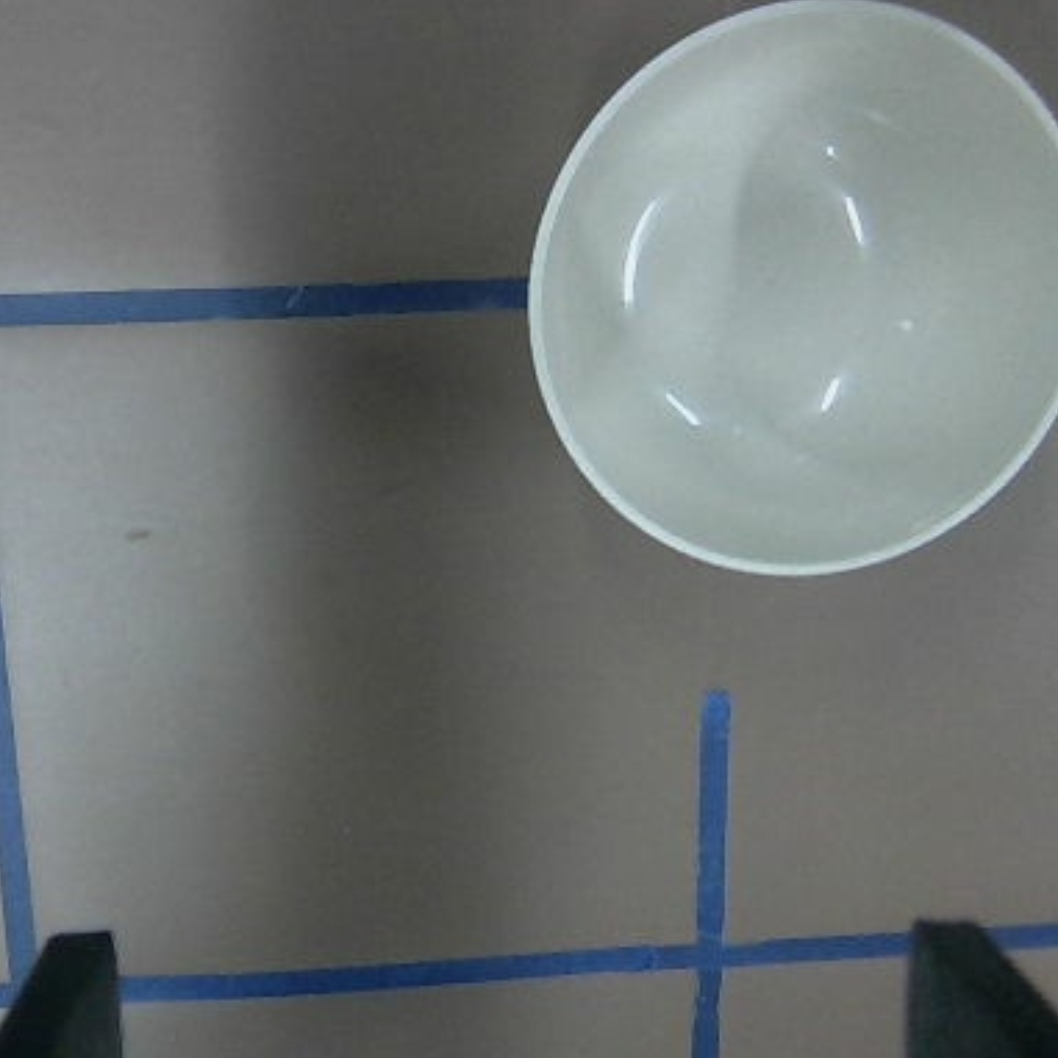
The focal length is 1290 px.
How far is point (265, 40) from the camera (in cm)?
37.8
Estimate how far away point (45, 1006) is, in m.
0.127
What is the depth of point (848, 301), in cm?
40.0
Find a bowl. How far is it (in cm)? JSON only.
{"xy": [815, 279], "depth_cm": 40.0}
